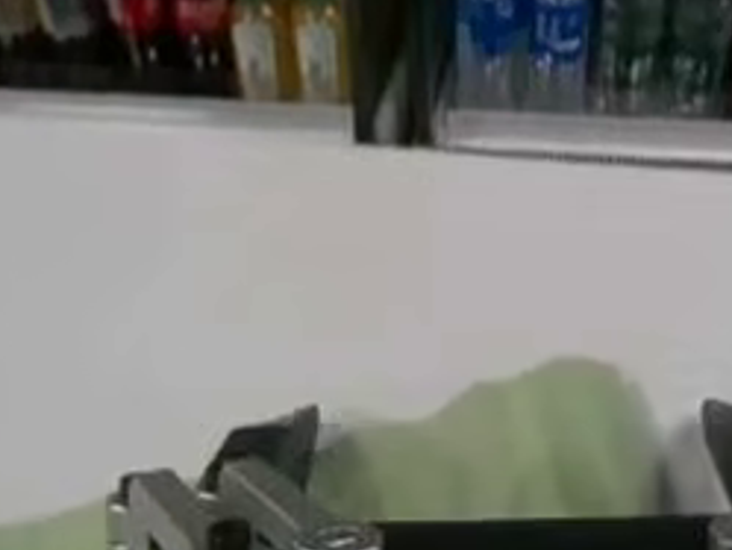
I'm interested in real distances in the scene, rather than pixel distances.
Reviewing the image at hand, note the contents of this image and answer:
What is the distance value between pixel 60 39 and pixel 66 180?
35.67 inches

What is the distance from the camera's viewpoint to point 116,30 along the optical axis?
44.93 inches

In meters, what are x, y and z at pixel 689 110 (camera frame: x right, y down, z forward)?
(0.359, -0.182, 1.036)

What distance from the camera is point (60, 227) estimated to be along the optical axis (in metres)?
0.290

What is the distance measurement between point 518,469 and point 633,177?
0.369ft

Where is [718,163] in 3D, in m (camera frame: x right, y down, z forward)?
(0.387, -0.122, 1.022)

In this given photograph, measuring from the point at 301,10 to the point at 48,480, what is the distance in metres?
0.910

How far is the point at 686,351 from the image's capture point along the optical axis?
0.237m

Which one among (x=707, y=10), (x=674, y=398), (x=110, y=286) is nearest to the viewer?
(x=674, y=398)

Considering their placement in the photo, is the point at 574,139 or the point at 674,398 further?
the point at 574,139

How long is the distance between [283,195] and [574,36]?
0.790m

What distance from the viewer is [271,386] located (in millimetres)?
239

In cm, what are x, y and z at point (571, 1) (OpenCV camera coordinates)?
(21.7, -28.6, 99.0)

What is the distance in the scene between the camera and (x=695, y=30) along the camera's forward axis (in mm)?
982

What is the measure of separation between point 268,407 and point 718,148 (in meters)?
0.889

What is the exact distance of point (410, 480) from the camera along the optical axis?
23.3 cm

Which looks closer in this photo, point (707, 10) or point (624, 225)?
point (624, 225)

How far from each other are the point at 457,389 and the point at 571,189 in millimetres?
85

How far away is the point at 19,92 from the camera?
1188 millimetres

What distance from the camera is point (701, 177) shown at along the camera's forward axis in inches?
11.24

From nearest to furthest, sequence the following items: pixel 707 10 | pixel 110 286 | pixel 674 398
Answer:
pixel 674 398 → pixel 110 286 → pixel 707 10

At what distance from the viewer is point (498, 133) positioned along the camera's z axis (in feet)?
3.484

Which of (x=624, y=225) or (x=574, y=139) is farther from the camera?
(x=574, y=139)
